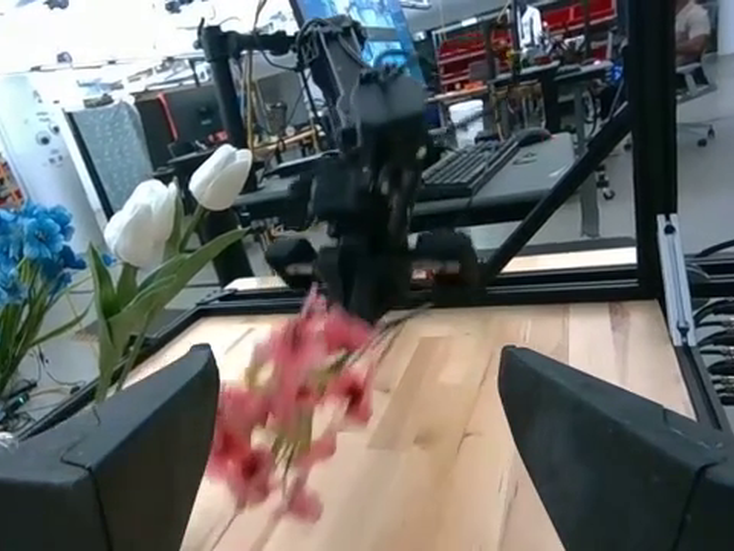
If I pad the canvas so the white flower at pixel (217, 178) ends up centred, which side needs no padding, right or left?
right
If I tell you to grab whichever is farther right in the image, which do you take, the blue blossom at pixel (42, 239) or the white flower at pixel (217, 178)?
the white flower
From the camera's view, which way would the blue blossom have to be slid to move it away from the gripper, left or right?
left
